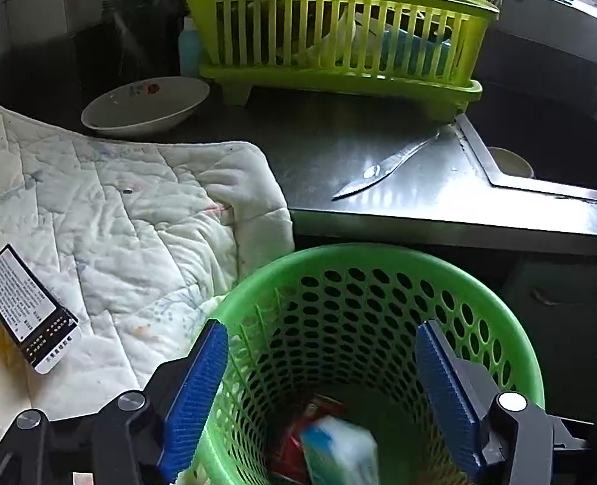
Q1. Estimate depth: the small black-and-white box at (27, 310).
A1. About 205 millimetres

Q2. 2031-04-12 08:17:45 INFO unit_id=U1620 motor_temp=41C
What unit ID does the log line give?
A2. The unit ID is U1620.

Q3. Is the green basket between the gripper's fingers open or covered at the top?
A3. It is open at the top.

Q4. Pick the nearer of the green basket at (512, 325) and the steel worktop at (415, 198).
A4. The green basket

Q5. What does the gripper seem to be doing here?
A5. It seems to be dropping small packets into a basket.

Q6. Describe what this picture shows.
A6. A gripper with two blue-padded fingers is over a green basket holding a couple of packets, beside a quilted cloth and a metal counter with a knife, a bowl and a dish rack.

